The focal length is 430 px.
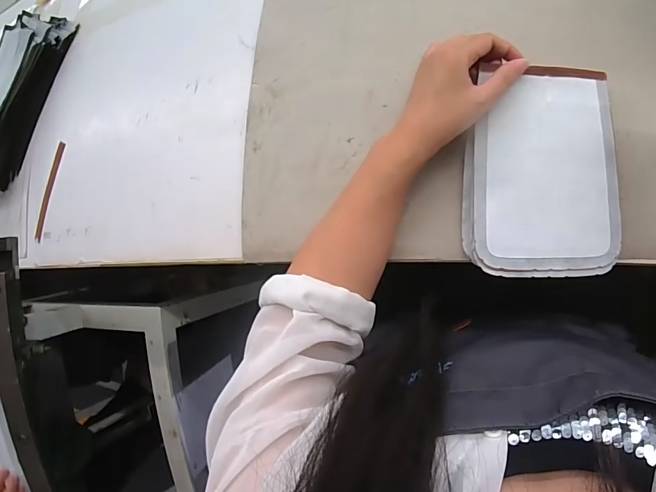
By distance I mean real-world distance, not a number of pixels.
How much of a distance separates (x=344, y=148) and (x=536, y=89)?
18.8 cm

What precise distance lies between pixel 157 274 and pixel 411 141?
0.939 m

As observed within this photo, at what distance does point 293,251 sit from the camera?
418 millimetres

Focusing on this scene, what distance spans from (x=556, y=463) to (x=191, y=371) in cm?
57.9

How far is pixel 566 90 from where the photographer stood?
0.326 m

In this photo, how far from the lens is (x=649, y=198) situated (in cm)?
33.2

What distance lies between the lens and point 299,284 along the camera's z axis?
35.4 centimetres

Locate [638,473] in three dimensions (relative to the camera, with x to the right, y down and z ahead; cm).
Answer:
(16.7, 13.1, 17.0)

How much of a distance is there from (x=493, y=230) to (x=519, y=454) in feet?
0.651

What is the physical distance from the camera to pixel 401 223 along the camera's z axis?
39.4 centimetres

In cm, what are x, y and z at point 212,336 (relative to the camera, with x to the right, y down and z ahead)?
(-20.1, 14.5, 70.1)

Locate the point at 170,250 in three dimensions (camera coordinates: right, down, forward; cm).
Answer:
(-18.3, 0.2, 47.0)

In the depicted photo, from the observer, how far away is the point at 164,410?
60.4 cm

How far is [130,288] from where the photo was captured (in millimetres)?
1126

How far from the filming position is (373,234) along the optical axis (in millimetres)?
362

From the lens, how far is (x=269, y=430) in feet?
0.874

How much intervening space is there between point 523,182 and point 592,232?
0.077m
